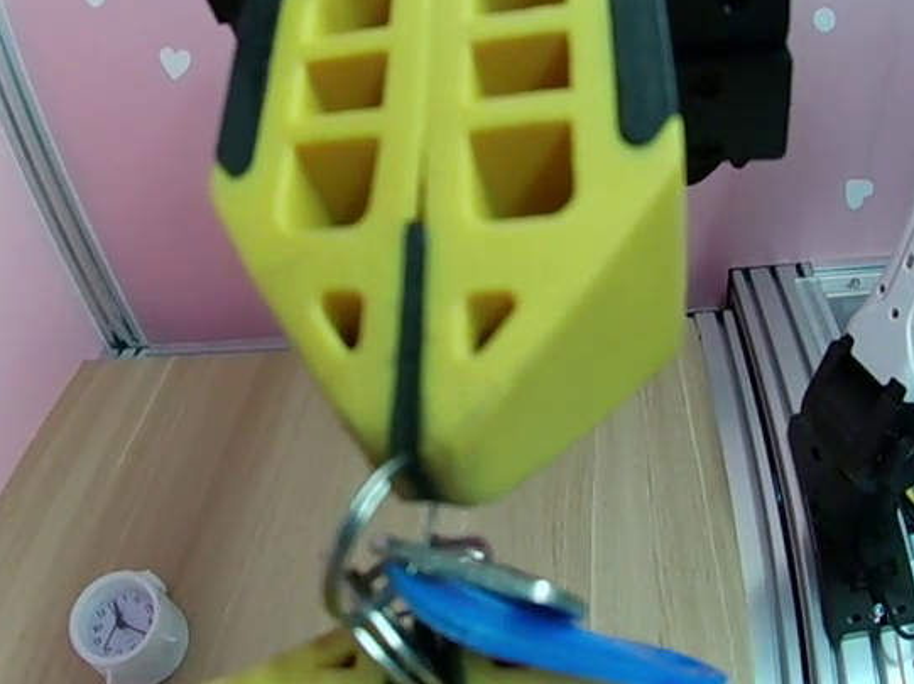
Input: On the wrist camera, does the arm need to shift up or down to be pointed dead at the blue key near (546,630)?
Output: Up
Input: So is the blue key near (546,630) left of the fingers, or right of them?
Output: Right
